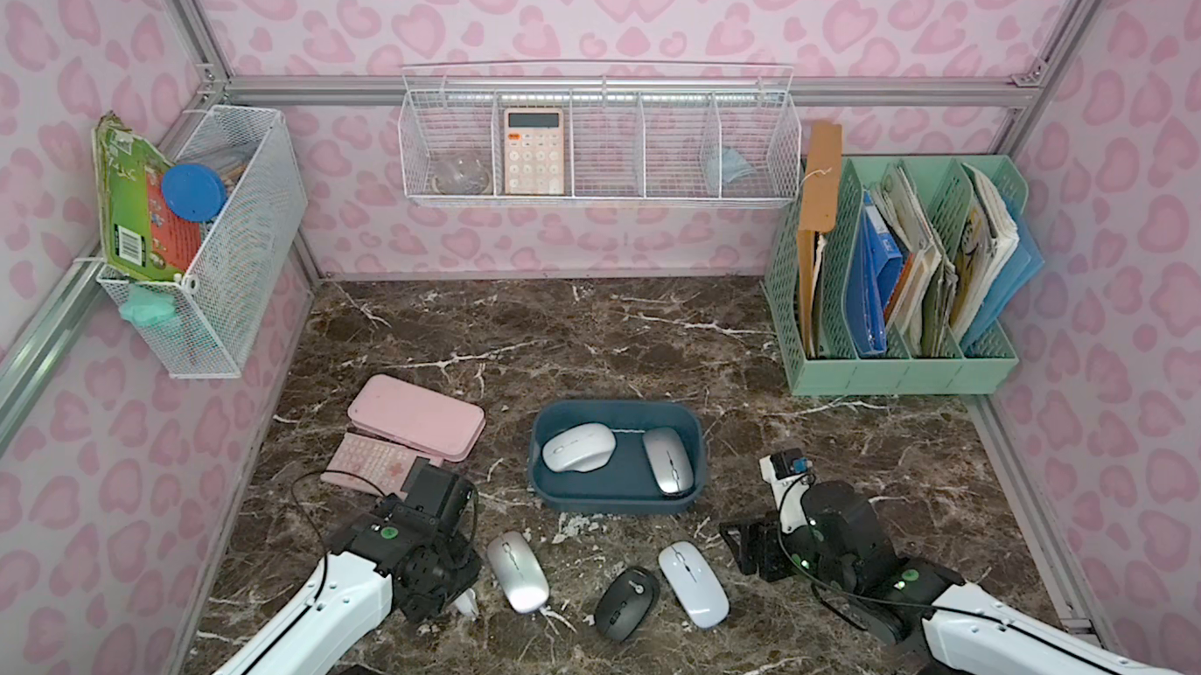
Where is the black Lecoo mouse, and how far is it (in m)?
(623, 606), 0.825 m
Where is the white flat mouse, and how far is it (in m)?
(690, 574), 0.856 m
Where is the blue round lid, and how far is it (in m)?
(194, 192), 0.762 m
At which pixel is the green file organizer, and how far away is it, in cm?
(894, 275), 96.7 cm
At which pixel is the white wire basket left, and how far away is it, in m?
(205, 321), 0.740 m
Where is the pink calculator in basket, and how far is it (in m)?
(534, 152), 0.961 m
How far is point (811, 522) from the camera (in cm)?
67.4
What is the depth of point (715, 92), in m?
0.946
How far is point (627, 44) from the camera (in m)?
0.941
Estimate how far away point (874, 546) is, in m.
0.655
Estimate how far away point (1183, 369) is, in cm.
77.0
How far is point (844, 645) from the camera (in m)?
0.820
